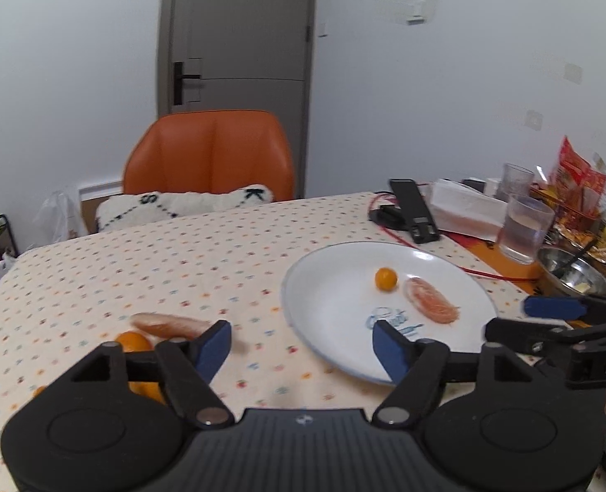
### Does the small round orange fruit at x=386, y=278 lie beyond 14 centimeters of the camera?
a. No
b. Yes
b

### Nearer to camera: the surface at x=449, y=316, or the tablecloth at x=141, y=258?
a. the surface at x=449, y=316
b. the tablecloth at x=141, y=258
a

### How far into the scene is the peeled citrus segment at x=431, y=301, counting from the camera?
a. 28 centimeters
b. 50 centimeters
a

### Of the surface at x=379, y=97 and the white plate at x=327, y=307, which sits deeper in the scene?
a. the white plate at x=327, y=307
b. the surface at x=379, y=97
b

